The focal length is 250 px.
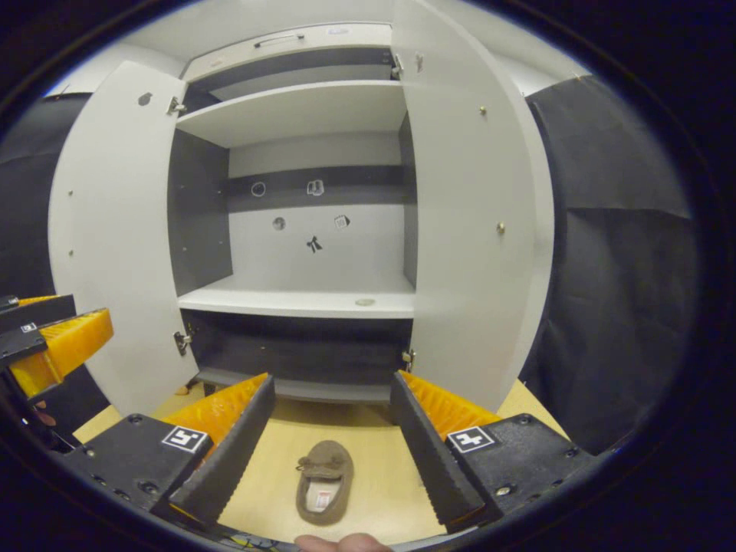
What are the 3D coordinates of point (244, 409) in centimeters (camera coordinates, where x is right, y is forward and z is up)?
(-5.6, 9.0, -7.3)

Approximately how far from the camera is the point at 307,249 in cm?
63.2

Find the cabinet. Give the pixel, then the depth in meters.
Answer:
(305, 253), 0.634 meters

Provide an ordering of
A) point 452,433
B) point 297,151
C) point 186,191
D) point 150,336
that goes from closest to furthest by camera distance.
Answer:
point 452,433 < point 150,336 < point 186,191 < point 297,151

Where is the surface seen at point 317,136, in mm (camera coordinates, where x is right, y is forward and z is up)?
(-121, 565, 438)

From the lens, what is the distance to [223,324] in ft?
1.796

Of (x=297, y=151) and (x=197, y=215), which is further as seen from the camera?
(x=297, y=151)

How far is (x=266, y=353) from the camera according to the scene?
52.2cm

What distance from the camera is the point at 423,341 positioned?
32.1cm

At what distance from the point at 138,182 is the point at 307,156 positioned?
0.443m

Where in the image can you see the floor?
(374,491)

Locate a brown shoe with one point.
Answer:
(325,481)

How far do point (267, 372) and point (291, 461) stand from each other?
228 mm

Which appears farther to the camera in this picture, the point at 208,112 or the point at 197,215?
the point at 197,215

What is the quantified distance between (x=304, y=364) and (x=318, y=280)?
25.9cm

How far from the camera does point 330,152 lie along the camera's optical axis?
0.577 m

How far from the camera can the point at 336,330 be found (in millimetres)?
644

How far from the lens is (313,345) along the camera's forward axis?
1.924 ft

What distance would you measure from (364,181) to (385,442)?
691mm

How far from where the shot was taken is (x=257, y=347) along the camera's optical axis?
0.545 metres
